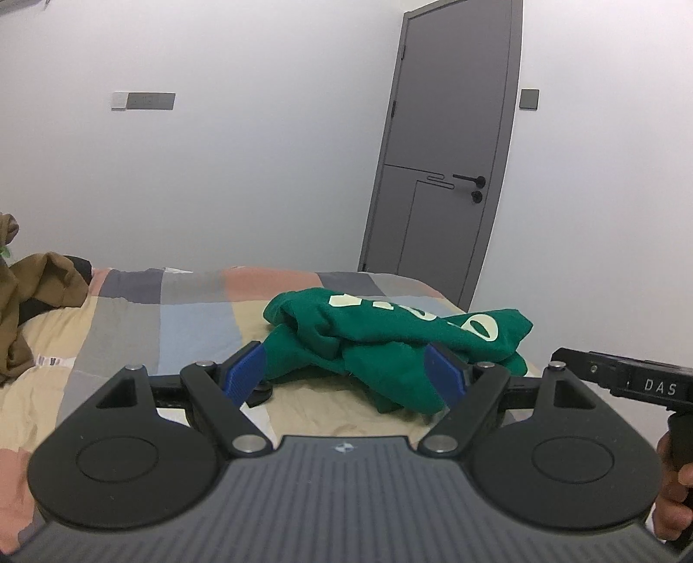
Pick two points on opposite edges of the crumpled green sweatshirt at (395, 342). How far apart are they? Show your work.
Real size ≈ 18.7 cm
Edges: (388, 411), (399, 304)
Size in pixels = √((399 - 388)² + (411 - 304)²) = 108 px
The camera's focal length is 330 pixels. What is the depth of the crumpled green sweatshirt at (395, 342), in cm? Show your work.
Distance from the camera = focal length × real size / size in pixels = 330 × 18.7 / 108 = 57.1 cm
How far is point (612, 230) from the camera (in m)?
0.816
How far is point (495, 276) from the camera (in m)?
1.294
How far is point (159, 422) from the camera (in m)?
0.061
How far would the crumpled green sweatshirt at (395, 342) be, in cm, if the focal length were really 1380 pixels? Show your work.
Distance from the camera = focal length × real size / size in pixels = 1380 × 18.7 / 108 = 238.9 cm
